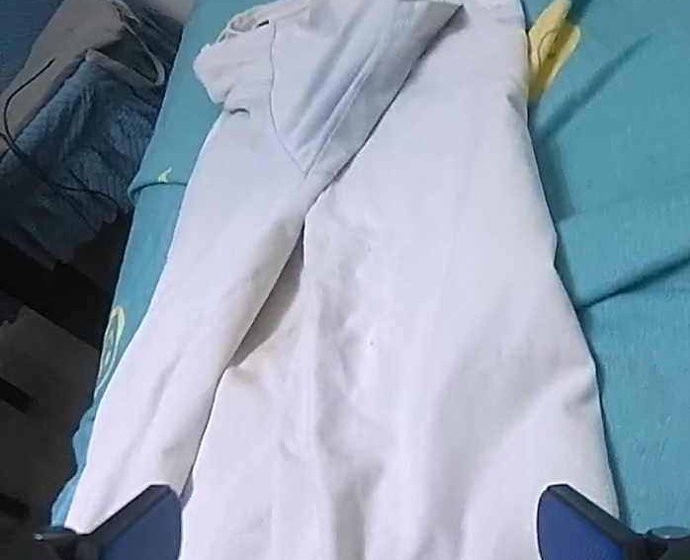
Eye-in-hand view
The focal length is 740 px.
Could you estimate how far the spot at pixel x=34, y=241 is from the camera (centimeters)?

116.8

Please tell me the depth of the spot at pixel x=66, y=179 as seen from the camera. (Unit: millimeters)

1105

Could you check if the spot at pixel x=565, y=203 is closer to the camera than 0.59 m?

Yep

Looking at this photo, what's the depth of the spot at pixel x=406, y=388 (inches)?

11.3

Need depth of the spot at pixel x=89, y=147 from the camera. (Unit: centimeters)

108.0

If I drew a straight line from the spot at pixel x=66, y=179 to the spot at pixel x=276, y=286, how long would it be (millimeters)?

829

